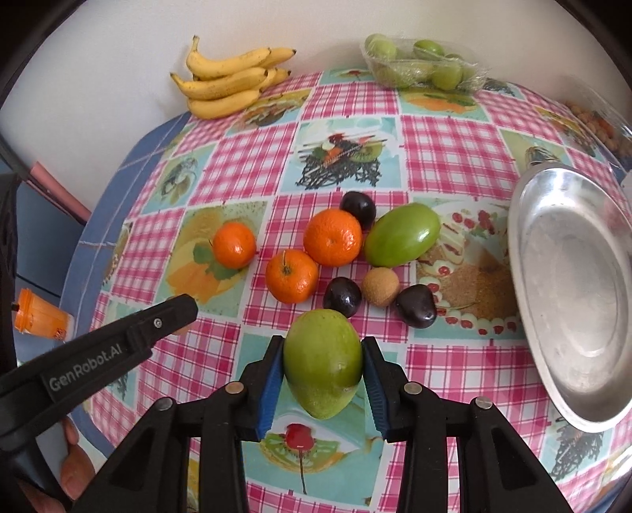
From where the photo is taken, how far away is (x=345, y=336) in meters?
0.100

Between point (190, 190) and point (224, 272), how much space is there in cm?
15.5

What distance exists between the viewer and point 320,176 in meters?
0.219

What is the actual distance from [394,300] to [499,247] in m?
0.102

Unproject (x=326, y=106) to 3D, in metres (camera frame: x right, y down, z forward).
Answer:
(0.007, -0.228, 0.263)

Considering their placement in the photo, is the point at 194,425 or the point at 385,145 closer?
the point at 194,425

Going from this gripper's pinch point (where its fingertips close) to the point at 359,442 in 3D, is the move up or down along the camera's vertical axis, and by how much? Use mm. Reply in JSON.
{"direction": "down", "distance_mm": 70}

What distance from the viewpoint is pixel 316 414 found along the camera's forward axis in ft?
0.333

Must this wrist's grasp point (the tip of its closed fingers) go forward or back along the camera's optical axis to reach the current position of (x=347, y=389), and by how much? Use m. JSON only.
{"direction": "back", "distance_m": 0.031}

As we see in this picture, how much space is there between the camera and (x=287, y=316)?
6.88 inches

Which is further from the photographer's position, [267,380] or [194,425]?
[267,380]

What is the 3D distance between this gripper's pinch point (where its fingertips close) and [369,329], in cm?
4.3

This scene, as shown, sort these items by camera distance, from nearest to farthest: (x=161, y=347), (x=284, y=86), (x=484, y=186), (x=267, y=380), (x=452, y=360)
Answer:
(x=267, y=380), (x=452, y=360), (x=484, y=186), (x=161, y=347), (x=284, y=86)

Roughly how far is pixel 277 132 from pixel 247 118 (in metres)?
0.096

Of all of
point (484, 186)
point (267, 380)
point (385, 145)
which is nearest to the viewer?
point (267, 380)

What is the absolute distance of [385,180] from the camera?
0.198m

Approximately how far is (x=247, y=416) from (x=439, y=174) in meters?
0.227

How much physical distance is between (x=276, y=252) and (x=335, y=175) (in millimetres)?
93

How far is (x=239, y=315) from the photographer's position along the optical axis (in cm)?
18.5

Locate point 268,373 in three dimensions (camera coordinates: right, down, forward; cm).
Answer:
(-1.9, 3.5, 8.4)

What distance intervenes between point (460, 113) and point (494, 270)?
0.209 metres

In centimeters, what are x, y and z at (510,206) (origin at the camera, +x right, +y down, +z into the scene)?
(13.5, -5.1, 12.8)

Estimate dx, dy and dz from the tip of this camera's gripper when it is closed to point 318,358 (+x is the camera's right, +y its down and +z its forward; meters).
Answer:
(-0.002, -0.004, -0.034)

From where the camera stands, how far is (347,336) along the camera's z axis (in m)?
0.101

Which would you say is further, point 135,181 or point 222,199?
point 135,181

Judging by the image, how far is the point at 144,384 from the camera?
18.3 cm

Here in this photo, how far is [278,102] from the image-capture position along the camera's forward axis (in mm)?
308
